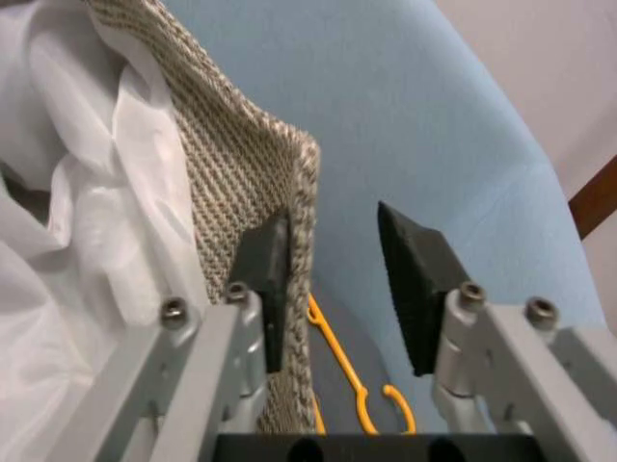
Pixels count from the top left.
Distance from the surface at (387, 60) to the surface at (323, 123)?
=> 11.6 centimeters or so.
